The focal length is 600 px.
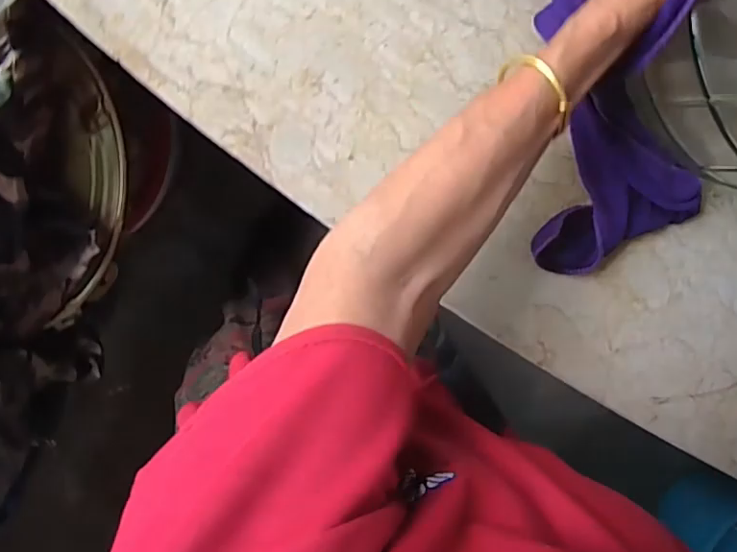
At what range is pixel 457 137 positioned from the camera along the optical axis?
11.60 inches

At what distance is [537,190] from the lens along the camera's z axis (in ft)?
1.372

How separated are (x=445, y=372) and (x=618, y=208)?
17.8 centimetres

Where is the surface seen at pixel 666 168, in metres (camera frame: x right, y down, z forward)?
(0.224, -0.080, 0.404)

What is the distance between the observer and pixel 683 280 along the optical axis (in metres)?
0.459

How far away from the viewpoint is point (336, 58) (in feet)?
1.217

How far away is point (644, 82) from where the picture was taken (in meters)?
0.366

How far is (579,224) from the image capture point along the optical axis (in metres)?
0.407

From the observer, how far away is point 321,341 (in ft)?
0.810

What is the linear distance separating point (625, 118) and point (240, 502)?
359 millimetres

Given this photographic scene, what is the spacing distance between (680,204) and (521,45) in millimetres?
177

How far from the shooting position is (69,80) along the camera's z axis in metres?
0.470

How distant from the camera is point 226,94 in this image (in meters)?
0.364

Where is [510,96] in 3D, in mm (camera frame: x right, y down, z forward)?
(73, -95, 297)

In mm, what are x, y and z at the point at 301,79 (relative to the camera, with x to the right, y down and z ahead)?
(-47, -124, 370)
